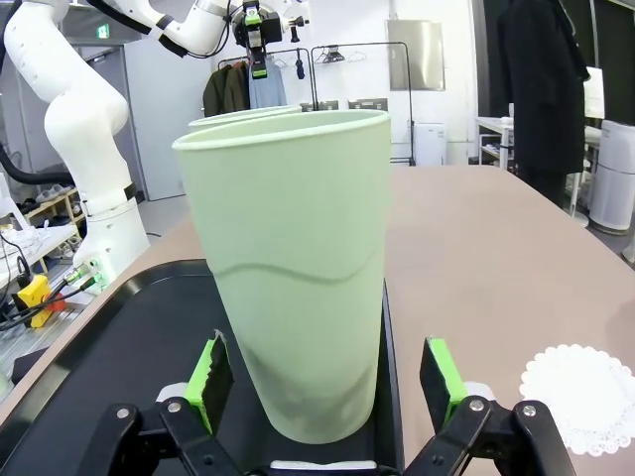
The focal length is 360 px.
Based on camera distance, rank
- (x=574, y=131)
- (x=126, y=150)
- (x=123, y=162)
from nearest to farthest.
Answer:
(x=123, y=162) → (x=574, y=131) → (x=126, y=150)

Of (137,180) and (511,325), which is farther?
(137,180)

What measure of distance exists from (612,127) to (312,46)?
9.640ft

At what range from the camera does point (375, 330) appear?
0.161m

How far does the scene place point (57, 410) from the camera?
19.1 cm

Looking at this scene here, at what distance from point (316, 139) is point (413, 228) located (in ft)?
1.147

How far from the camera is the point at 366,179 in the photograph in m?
0.118

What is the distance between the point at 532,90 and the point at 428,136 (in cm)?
205.7

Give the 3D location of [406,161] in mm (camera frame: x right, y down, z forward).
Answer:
(941, -967, 3881)

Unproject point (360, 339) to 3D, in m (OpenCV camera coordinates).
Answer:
(0.017, 0.040, 0.151)

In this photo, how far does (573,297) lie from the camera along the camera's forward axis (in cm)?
26.5

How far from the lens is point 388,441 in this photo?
0.533 feet

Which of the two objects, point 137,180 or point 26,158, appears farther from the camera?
point 137,180

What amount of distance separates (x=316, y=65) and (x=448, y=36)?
149.7cm

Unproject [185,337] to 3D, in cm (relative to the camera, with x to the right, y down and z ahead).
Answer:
(-11.0, 7.2, 26.8)

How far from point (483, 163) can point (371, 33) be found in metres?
1.791

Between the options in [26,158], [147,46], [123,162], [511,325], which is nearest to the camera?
[511,325]

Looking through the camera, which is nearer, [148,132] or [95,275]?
[95,275]

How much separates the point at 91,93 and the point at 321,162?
60.5 centimetres

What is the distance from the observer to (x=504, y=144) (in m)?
2.451

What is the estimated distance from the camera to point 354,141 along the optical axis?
0.108 meters

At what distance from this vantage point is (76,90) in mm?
492

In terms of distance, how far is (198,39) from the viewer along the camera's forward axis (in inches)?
25.36
